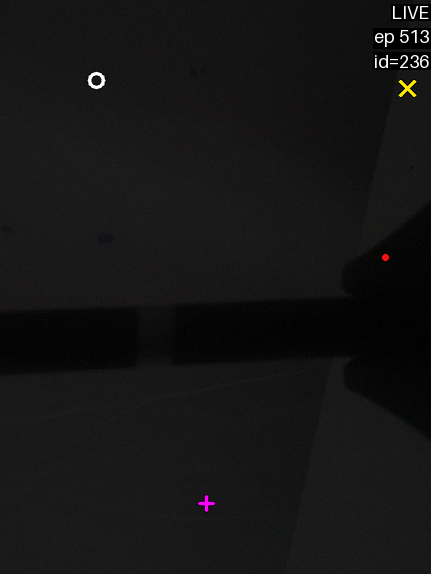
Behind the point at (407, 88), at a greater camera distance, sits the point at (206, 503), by 20.4 cm.
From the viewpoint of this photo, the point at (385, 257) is 9.8 cm away.
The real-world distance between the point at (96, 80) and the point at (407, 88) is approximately 17.9 cm.
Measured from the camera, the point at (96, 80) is 38.8 cm away.
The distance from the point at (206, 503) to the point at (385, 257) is 52.4 cm.
